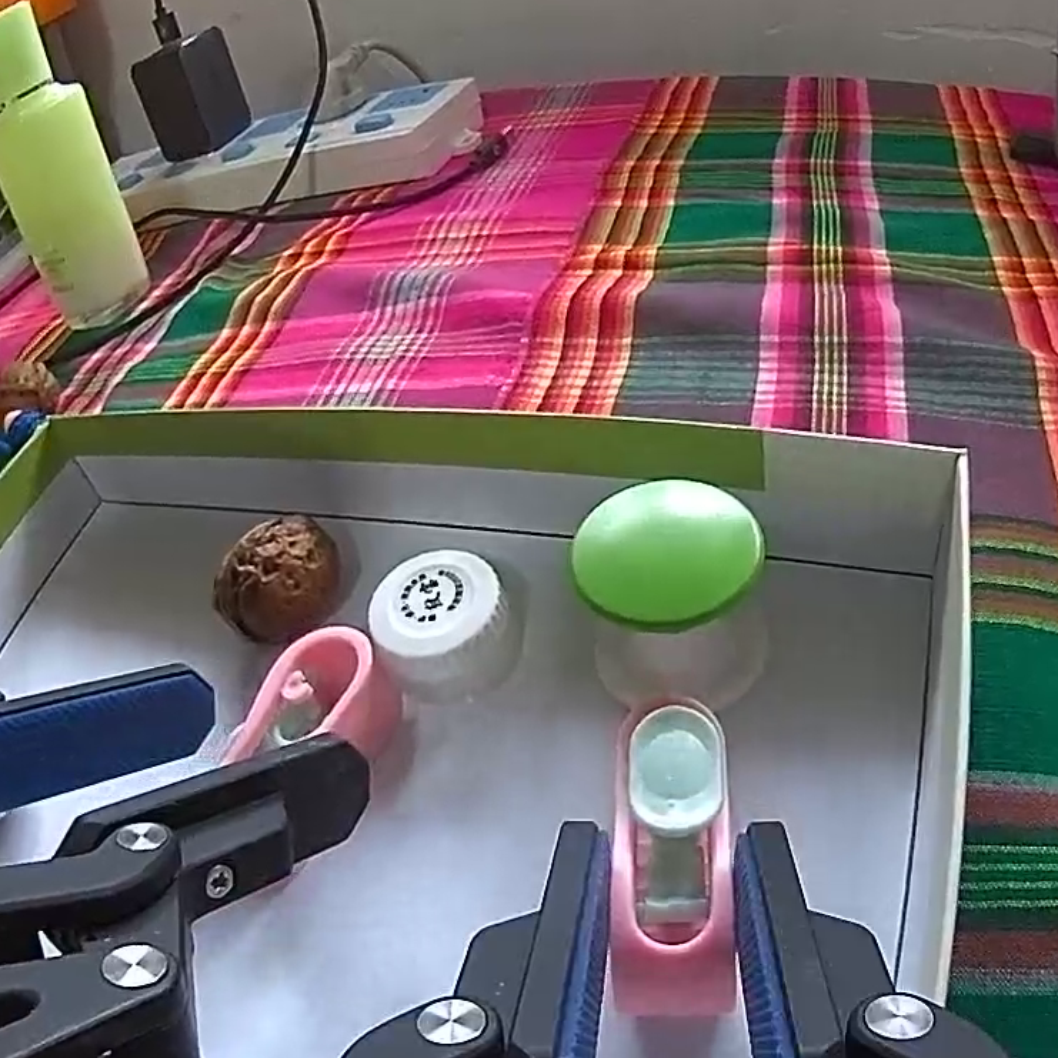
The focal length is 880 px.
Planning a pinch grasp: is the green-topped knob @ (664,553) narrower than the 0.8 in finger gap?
No.
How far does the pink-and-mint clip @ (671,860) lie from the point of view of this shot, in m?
0.123 m.
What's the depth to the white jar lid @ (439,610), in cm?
16.2 cm.
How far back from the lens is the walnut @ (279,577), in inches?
6.7 in.
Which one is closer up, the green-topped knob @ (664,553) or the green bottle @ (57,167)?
The green-topped knob.
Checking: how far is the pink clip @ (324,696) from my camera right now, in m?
0.163 m.
